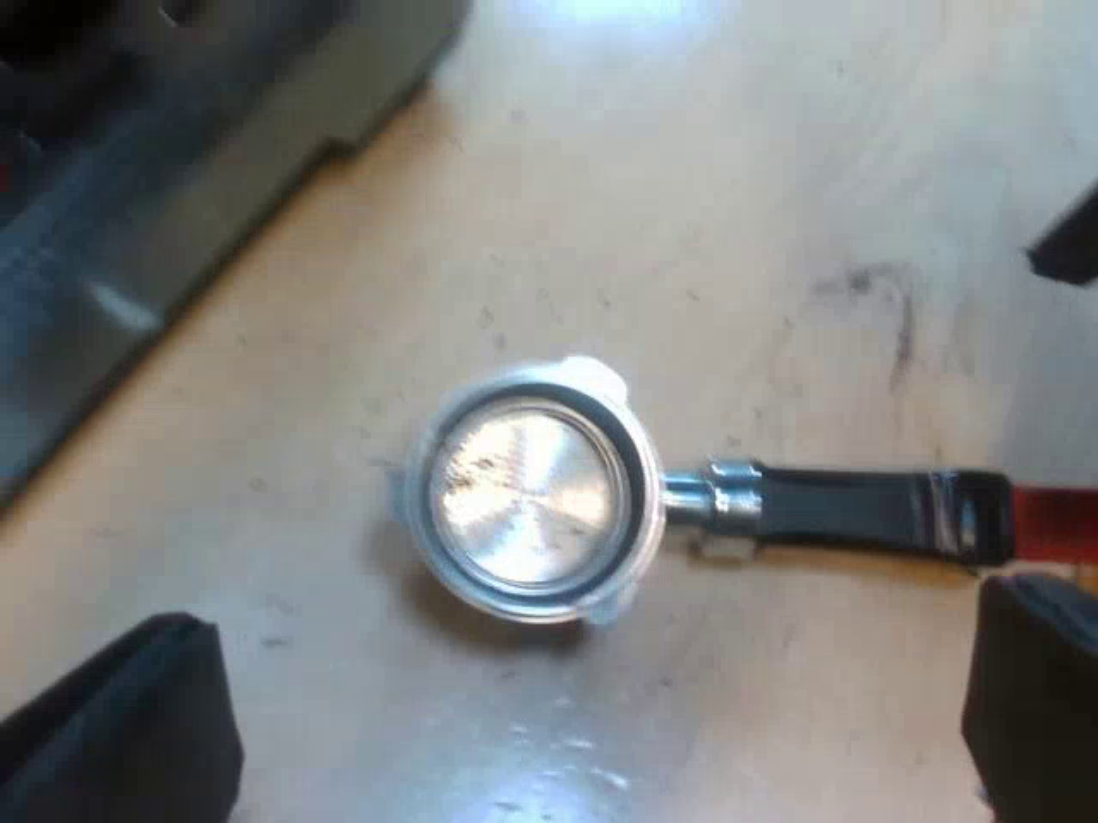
Toward the espresso machine located at (155,187), the metal holder located at (541,494) must move in the image in this vertical direction: up.
In camera directions, the metal holder located at (541,494) must be moved to the dark handle located at (850,510) by 0.08 meters right, 0.00 meters down and 0.01 meters forward.
Which way the dark handle moves to reach the espresso machine located at (155,187), left or right in the image: left.
